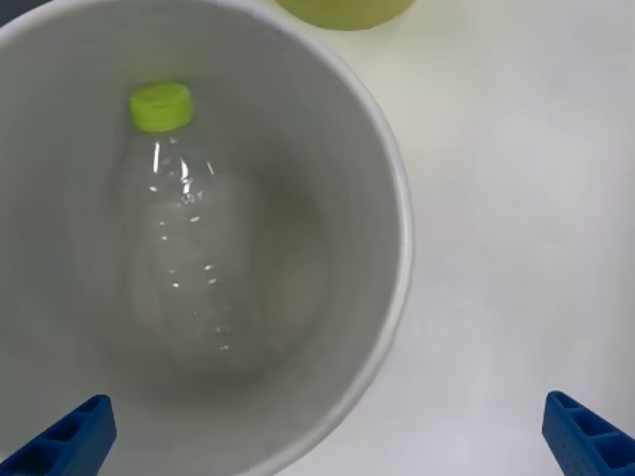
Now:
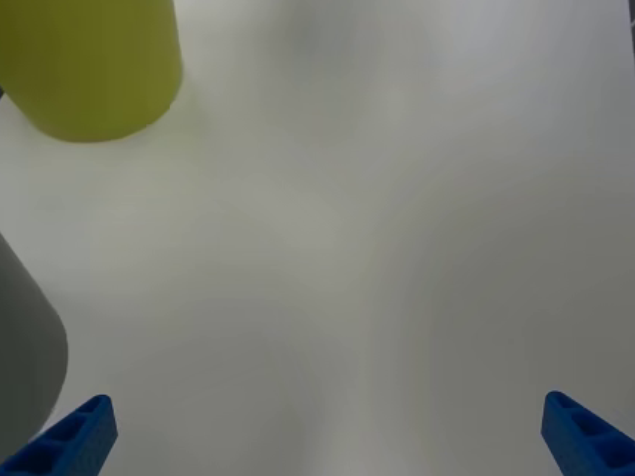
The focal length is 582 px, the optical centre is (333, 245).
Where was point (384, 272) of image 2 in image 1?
[627, 230]
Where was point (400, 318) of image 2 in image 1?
out of view
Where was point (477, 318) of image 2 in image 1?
out of view
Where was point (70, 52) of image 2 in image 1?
out of view
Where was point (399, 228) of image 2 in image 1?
out of view
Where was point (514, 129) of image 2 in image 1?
out of view
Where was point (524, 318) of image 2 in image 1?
out of view
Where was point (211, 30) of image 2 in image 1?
out of view
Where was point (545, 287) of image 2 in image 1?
out of view
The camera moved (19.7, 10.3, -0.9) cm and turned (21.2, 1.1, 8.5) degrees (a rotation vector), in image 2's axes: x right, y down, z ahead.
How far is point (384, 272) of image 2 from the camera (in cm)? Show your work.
In image 1: (627, 230)
Lens distortion: small
Without the rotation = (627, 230) rotated by (-21.2, -1.1, -8.5) degrees = (637, 406)
Parallax in x = 637 - 384 = 253 px
Pixels from centre = 637 - 333 = 304 px
Depth = (focal length * move right - pixels from centre * move ahead) / parallax = (582 * 19.7 - 304 * (-0.9)) / 253 = (11465.4 - (-273.6)) / 253 = 11739 / 253 = 46.4 cm
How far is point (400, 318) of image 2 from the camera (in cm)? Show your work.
In image 1: out of view, so can't triangulate
Depth by eye ≈ 44.1 cm
